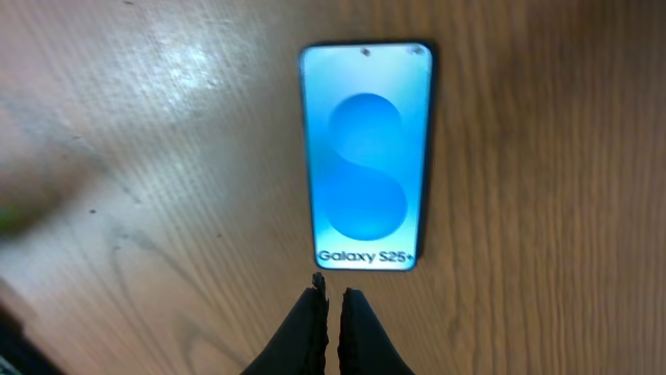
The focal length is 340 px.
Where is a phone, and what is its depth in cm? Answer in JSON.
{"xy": [366, 79], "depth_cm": 19.3}
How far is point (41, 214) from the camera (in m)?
0.26
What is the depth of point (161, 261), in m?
0.27
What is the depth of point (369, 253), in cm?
24.7
